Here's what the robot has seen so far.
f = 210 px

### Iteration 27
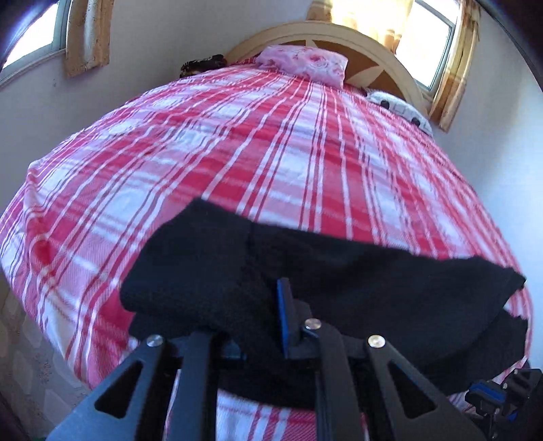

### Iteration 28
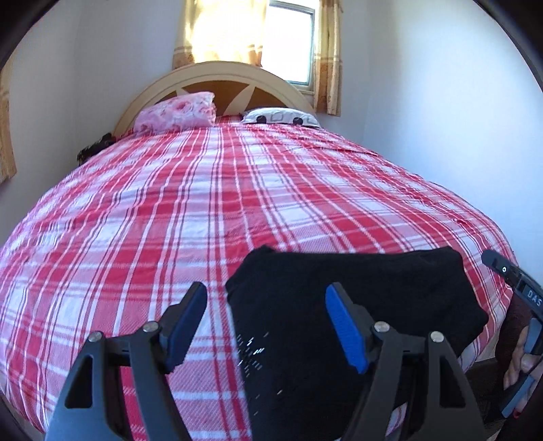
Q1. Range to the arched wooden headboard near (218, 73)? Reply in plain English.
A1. 133.2 cm from the camera.

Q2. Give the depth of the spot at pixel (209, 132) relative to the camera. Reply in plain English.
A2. The camera is 103.1 cm from the spot at pixel (209, 132).

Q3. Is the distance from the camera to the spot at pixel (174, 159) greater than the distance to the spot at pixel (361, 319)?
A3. Yep

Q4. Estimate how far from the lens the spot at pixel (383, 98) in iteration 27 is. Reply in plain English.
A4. Close to 107.1 cm.

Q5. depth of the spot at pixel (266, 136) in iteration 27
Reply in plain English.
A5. The depth is 34.4 cm.

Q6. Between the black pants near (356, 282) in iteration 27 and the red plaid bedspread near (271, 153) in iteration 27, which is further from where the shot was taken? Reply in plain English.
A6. Probably the red plaid bedspread.

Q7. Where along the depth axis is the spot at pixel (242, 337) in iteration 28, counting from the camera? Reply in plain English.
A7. About 16.7 cm from the camera.

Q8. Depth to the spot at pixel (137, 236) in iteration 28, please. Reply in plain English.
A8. Roughly 29.2 cm from the viewpoint.

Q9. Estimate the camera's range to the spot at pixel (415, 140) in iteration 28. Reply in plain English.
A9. Roughly 138.4 cm.

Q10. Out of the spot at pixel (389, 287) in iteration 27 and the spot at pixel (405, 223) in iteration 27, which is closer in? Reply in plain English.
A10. The spot at pixel (389, 287) in iteration 27 is nearer.

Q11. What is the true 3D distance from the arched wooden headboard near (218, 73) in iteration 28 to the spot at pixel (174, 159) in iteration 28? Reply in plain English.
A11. Looks like 131.7 cm.

